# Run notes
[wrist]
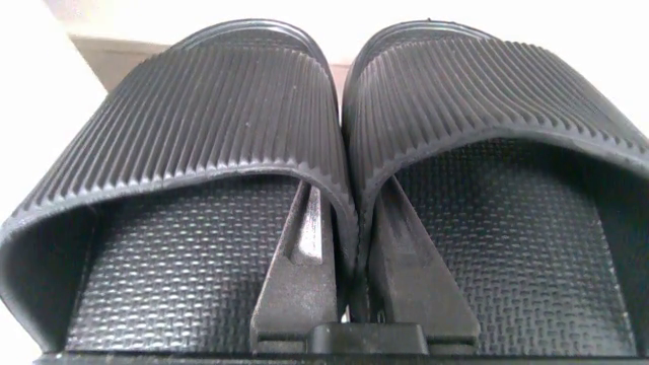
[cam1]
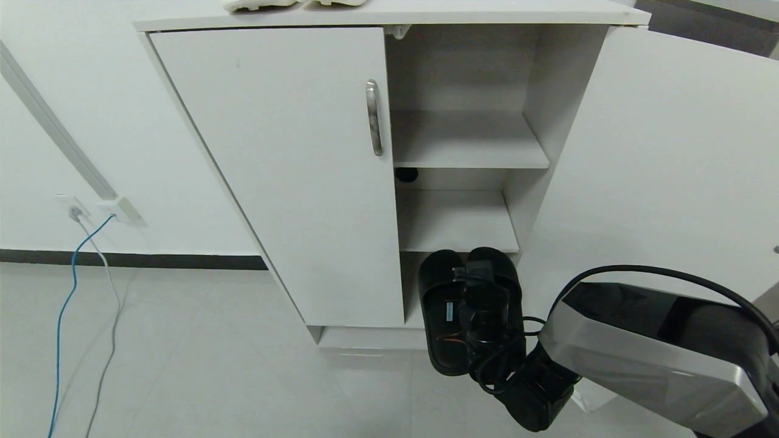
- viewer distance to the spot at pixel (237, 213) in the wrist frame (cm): 12.1
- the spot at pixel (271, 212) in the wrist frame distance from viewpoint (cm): 12.2
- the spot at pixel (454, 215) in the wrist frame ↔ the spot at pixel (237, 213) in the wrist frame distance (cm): 8.5
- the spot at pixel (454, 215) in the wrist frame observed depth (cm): 13.3
